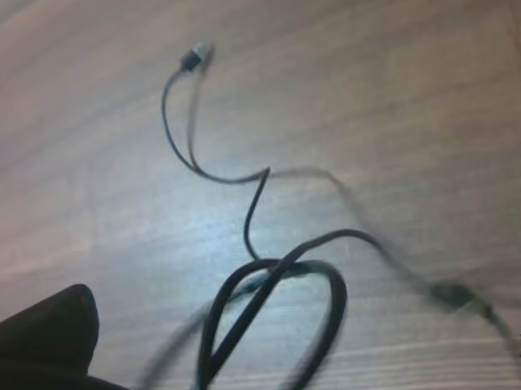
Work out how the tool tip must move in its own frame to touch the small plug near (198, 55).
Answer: left by 126 millimetres, down by 38 millimetres and forward by 385 millimetres
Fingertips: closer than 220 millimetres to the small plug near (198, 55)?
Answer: no
